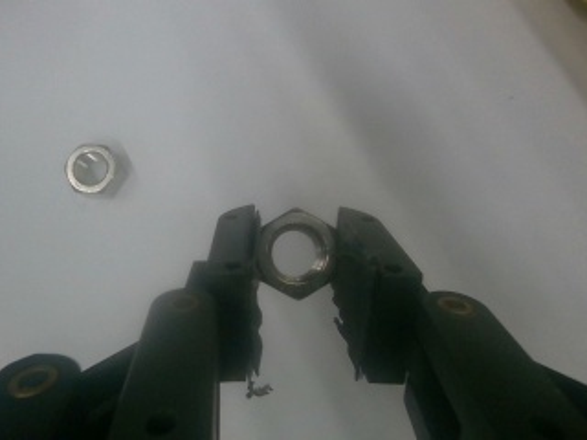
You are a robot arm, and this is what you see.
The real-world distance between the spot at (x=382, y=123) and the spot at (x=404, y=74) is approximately 2.7 centimetres.
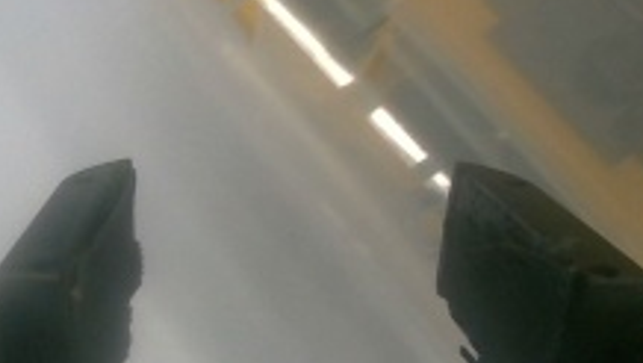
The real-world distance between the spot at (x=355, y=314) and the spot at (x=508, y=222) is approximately 23.6 centimetres.
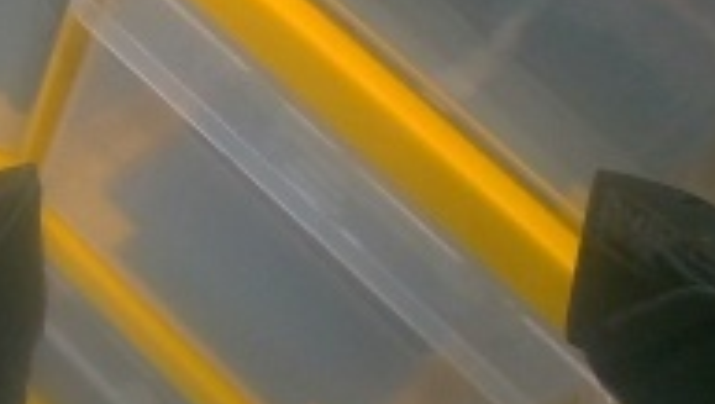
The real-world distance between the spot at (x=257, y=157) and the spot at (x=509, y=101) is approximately 4.3 centimetres.
